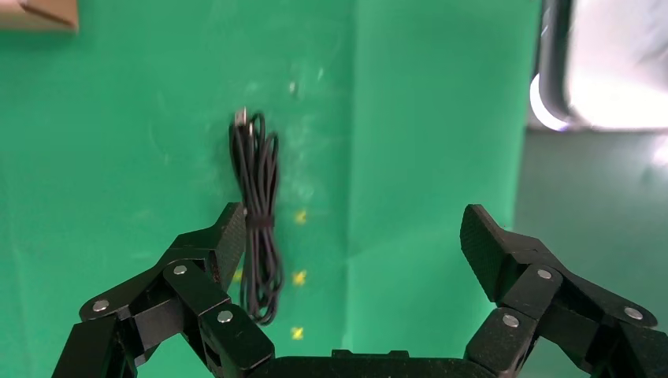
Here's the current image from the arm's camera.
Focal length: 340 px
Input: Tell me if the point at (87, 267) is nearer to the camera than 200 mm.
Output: no
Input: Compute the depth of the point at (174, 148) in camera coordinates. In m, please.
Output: 0.308 m
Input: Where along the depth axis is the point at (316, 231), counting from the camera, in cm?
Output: 31.6 cm
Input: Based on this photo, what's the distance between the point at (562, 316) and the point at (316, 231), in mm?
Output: 230 mm
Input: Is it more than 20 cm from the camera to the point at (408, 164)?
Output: yes
